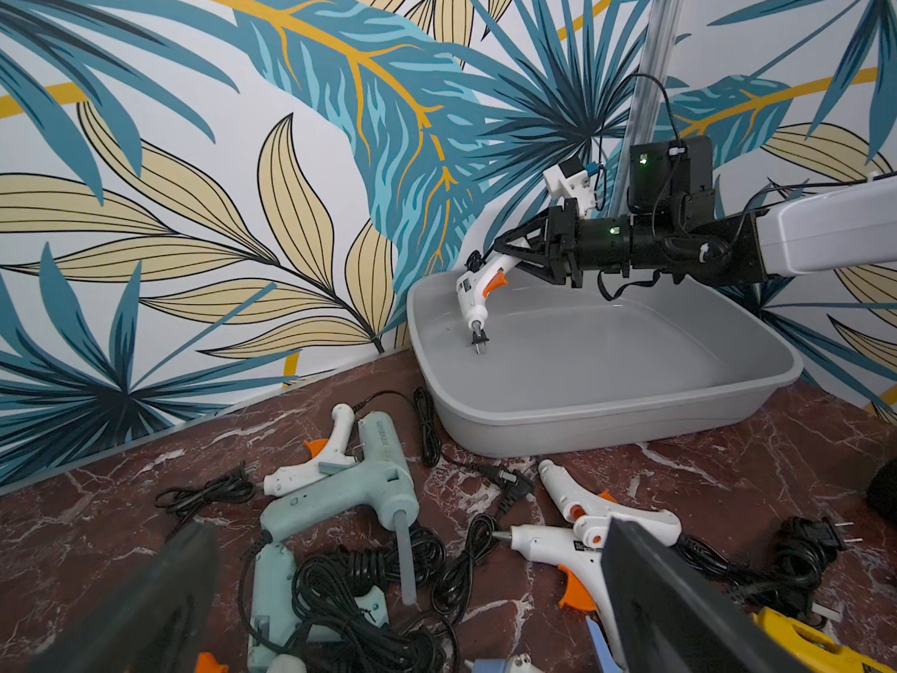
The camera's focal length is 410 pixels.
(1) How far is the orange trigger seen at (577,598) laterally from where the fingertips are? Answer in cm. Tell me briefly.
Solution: 14.6 centimeters right, more or less.
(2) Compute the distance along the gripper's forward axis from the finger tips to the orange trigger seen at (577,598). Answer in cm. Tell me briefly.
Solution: Around 14.7 centimeters forward.
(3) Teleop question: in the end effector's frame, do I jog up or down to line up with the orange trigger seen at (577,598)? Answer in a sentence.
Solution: It's down in the gripper's frame.
